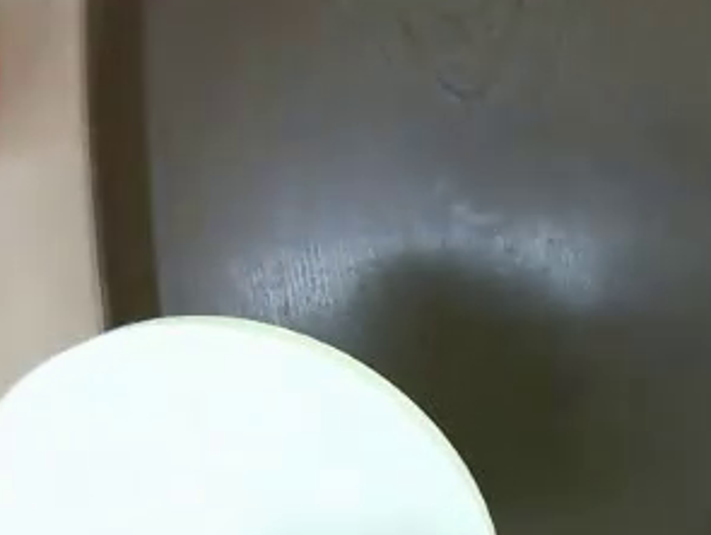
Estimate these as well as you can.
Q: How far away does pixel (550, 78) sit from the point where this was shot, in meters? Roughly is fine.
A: ~0.34 meters
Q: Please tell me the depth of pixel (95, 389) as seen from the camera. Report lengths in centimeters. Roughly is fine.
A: ~16 centimeters
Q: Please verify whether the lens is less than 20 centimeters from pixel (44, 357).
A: nope
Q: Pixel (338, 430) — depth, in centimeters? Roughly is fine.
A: ~16 centimeters
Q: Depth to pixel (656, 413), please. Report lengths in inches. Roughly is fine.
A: ~13 inches
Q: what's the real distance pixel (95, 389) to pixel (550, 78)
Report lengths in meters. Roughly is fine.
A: ~0.24 meters
